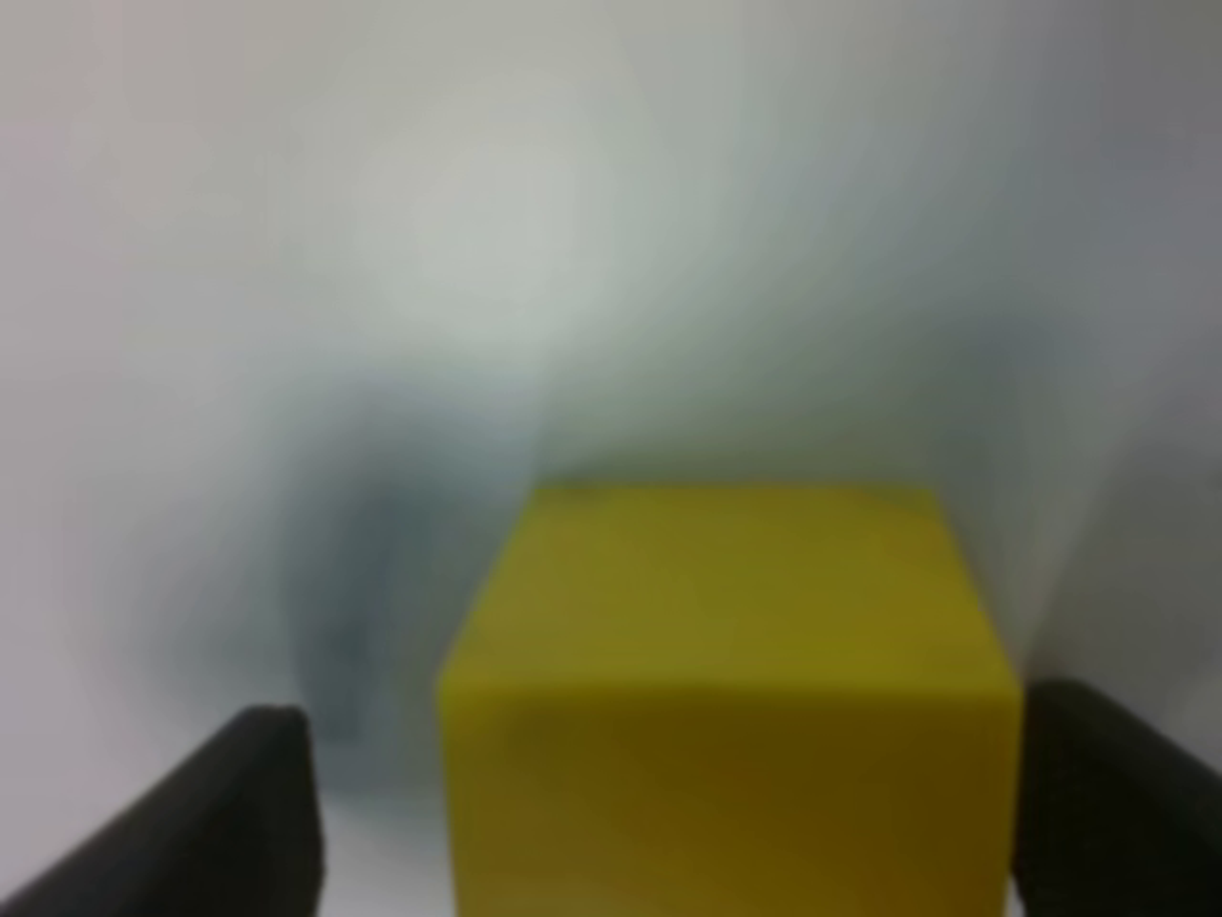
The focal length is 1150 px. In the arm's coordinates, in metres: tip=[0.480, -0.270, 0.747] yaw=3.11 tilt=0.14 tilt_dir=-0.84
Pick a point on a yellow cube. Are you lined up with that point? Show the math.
Yellow cube: at (726, 690)
Spot straight below the gripper: (651, 761)
Offset right in the picture ≈ 0.006 m
Offset up in the picture ≈ 0.023 m
Picture right, in the arm's axes = (cos(yaw), sin(yaw)) = (cos(3.11), sin(3.11)) = (-1.000, 0.032)
Picture up, in the arm's axes = (-sin(yaw), cos(yaw)) = (-0.032, -1.000)
Move = offset right × picture right + offset up × picture up = 0.006 × (-1.000, 0.032) + 0.023 × (-0.032, -1.000) = (-0.007, -0.023) m
Goal = tip + move = (0.480, -0.270) + (-0.007, -0.023) = (0.473, -0.293) m
Length of the move = √((-0.007)² + (-0.023)²) = 0.024 m
Lined up (within 0.02 m)? 0.024 ≥ 0.02, so no
